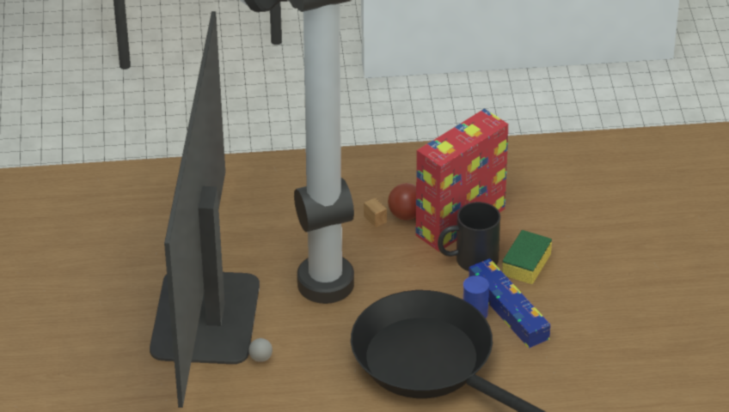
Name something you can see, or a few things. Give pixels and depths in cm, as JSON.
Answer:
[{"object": "box", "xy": [460, 174], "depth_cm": 419.4}, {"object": "block", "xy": [375, 212], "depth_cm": 430.0}]

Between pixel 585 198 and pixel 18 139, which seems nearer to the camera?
pixel 585 198

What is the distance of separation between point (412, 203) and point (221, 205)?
354mm

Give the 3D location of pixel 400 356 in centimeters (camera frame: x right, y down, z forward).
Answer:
(6.0, 25.5, 407.2)

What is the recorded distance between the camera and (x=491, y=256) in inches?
165.89

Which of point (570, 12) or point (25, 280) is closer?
point (25, 280)

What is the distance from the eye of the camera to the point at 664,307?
4162mm

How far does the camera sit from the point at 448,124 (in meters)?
5.715

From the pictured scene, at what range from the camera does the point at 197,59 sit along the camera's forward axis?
5.907 metres

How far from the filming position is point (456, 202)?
423.0 centimetres

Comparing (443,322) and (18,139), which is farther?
(18,139)

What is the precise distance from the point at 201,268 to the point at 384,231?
0.422m

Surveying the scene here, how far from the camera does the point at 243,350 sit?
407.7cm

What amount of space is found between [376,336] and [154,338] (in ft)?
1.241

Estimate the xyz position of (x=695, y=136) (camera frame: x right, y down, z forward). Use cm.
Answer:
(61.9, -13.0, 450.5)

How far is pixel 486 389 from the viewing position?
3.953m

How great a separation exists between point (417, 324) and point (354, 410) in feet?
0.745

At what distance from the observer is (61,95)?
5805mm
